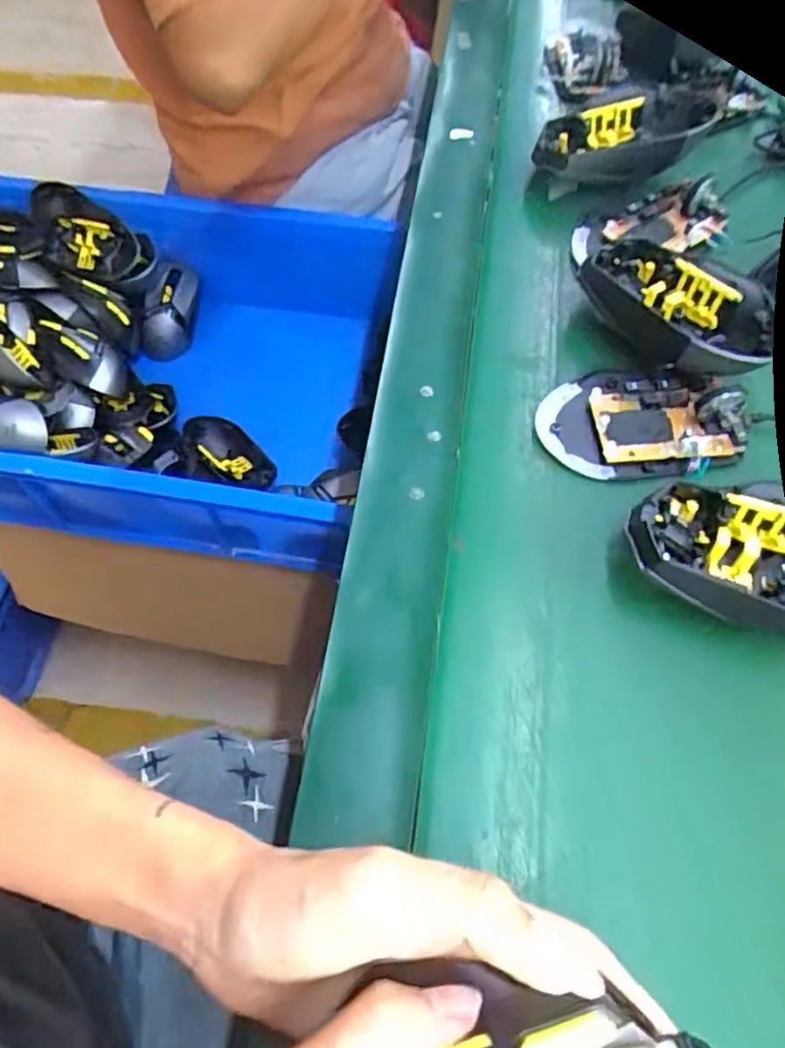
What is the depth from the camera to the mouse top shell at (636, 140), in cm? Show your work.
Opposite edges: (533, 150), (717, 121)
Actual size across the line of sight ≈ 12.8 cm
Size in the image = √((717 - 533)² + (150 - 121)²) = 186 px
Focal length ≈ 650 px
Distance from the camera = focal length × actual size / size in the image = 650 × 12.8 / 186 = 44.7 cm
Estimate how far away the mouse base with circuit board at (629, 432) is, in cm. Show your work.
Opposite edges: (533, 428), (751, 423)
Actual size across the line of sight ≈ 11.6 cm
Size in the image = √((751 - 533)² + (428 - 423)²) = 218 px
Distance from the camera = focal length × actual size / size in the image = 650 × 11.6 / 218 = 34.6 cm
